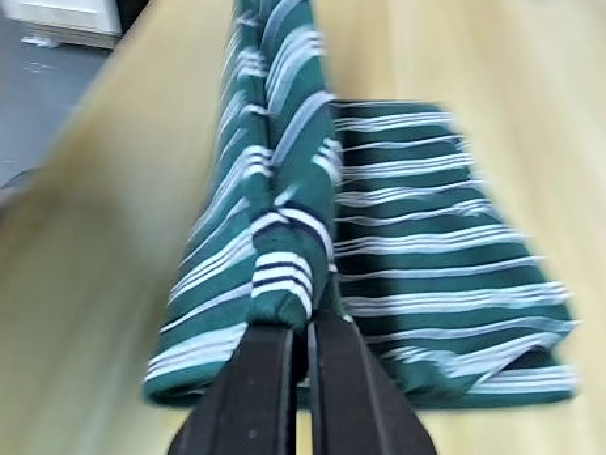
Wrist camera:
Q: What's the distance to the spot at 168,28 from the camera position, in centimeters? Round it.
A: 38cm
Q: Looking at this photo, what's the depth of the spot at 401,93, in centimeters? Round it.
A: 35cm
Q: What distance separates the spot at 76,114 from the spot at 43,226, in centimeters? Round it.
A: 10cm
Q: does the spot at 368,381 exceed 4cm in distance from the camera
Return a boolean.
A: true
